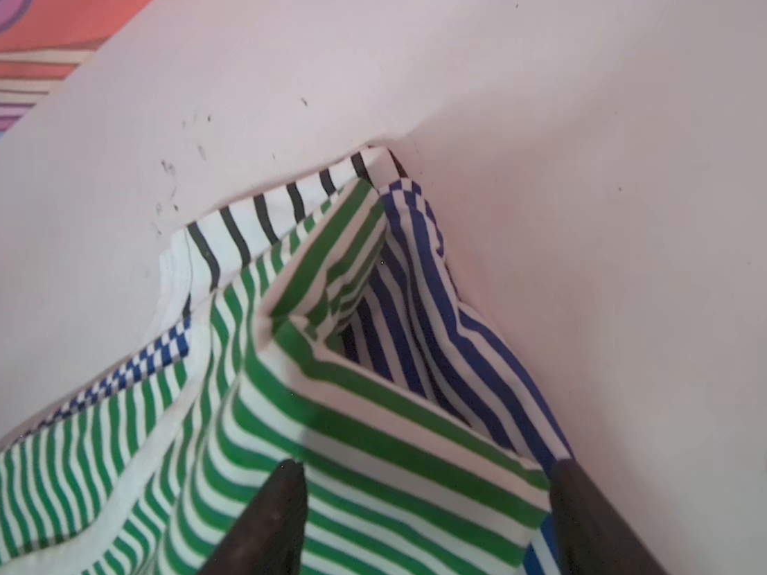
Prompt: my fingertips and the green-and-white striped garment at pixel 66,540: how far apart?
(A) 10.9 centimeters (B) 5.4 centimeters (C) 44.1 centimeters (D) 21.9 centimeters
Response: (D)

